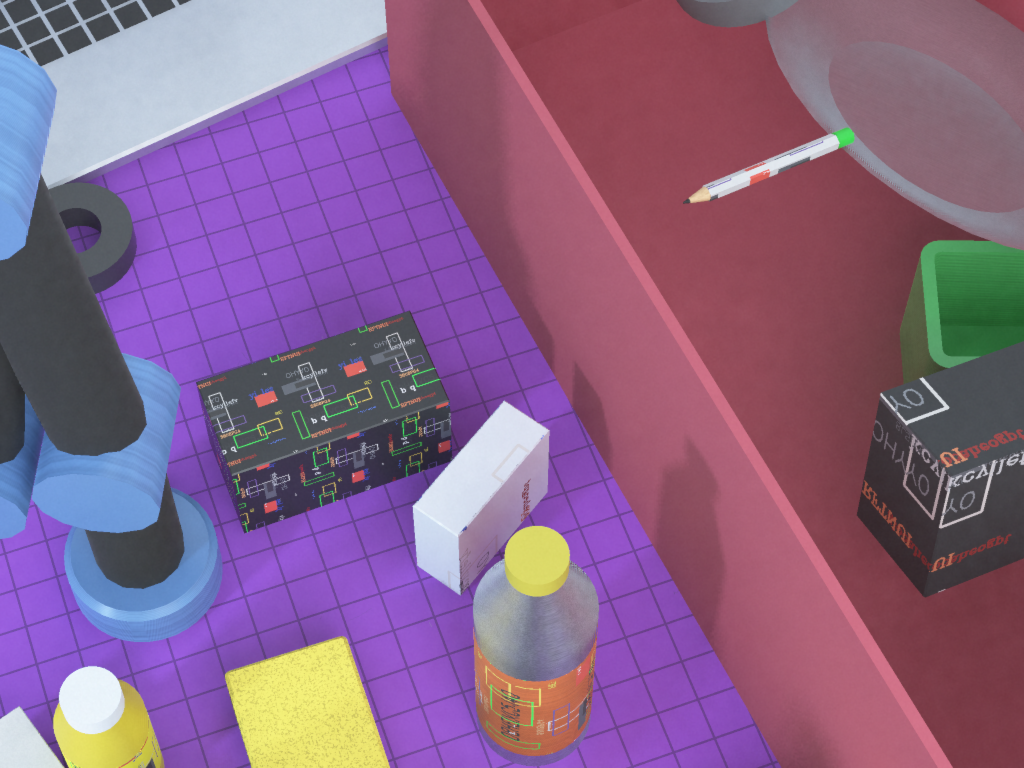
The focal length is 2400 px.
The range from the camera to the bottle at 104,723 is 1.16m.
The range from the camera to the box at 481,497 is 1.25m.
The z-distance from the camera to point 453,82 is 1.32m.
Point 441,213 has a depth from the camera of 1.43m.
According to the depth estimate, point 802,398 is 1.36m from the camera.
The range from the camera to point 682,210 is 1.43m.
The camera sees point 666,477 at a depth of 1.24m.
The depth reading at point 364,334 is 1.31m.
